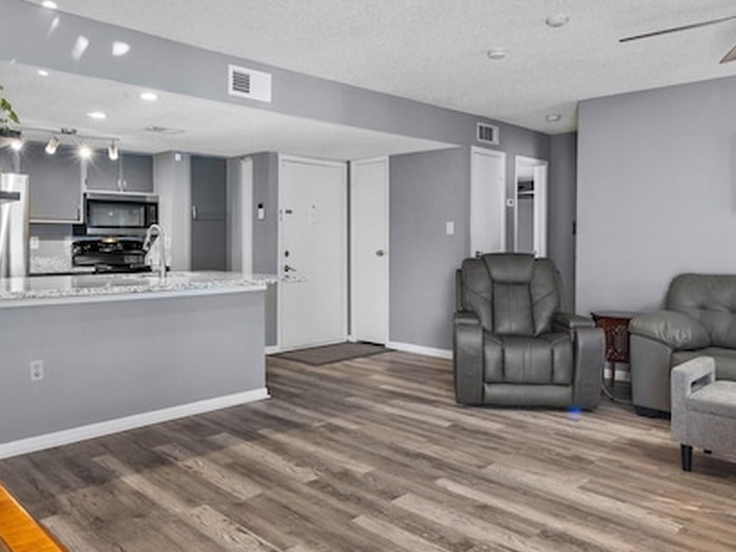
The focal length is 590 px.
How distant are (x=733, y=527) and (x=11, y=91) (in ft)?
14.5

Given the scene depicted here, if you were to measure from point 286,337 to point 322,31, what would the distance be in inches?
142

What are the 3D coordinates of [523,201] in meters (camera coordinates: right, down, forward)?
(1.94, -0.95, 7.46)

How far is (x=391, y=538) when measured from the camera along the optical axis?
8.04 feet

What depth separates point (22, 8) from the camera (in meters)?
2.91

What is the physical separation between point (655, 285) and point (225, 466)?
12.4 ft

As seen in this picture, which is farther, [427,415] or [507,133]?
[507,133]

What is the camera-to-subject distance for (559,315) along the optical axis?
4654 mm

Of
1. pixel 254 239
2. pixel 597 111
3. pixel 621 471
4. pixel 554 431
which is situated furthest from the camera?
pixel 254 239

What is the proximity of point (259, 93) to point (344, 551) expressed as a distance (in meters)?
2.96

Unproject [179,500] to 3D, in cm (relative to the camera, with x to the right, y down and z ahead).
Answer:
(-87, 103, 275)

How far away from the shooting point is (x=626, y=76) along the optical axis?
4.51m

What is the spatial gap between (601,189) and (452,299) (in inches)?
68.2

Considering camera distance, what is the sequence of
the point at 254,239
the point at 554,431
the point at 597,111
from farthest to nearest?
the point at 254,239 > the point at 597,111 > the point at 554,431

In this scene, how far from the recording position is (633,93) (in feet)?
16.5

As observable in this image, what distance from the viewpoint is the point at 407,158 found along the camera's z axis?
6.29 metres

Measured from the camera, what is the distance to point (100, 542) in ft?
7.74

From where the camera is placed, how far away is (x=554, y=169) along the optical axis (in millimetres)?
7121

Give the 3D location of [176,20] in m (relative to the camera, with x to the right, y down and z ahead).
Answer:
(-1.09, -1.45, 3.21)

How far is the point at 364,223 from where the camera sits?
677cm

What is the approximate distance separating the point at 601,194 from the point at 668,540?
3.45 m

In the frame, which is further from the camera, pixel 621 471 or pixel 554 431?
pixel 554 431

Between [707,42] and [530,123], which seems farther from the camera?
[530,123]
